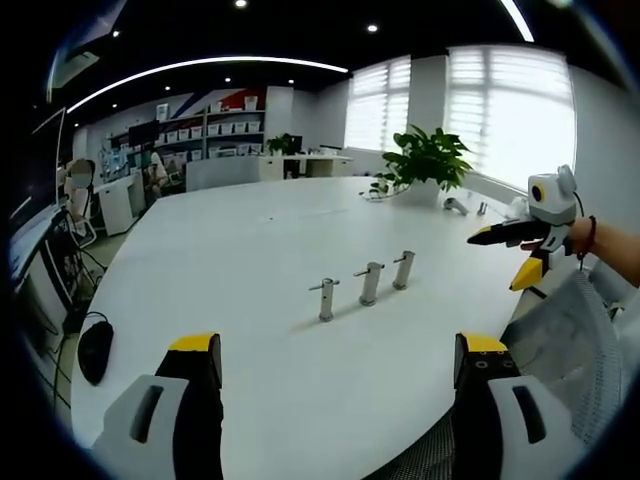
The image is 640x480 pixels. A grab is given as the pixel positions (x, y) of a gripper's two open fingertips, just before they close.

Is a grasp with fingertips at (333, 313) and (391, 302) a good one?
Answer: No

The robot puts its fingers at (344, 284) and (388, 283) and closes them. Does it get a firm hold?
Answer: Yes

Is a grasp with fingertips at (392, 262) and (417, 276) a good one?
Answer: Yes

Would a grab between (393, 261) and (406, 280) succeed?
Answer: Yes

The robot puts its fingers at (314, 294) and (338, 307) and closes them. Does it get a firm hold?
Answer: Yes

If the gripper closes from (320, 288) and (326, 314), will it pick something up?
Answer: Yes

